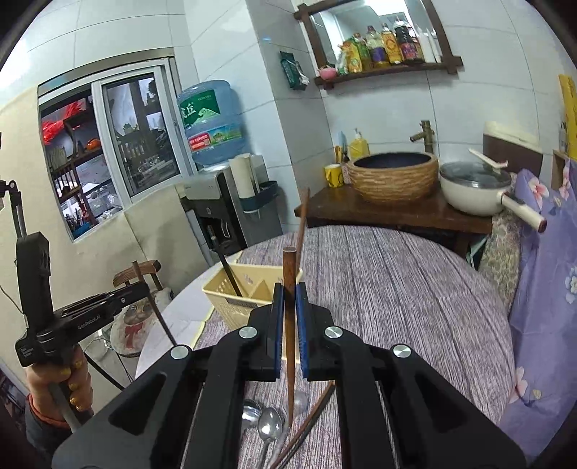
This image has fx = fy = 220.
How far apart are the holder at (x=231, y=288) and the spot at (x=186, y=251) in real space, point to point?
Approximately 86.2 centimetres

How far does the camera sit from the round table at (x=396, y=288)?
Approximately 40.8 centimetres

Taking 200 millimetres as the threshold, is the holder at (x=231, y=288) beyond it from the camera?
Yes

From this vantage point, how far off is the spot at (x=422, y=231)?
Approximately 66.5 centimetres

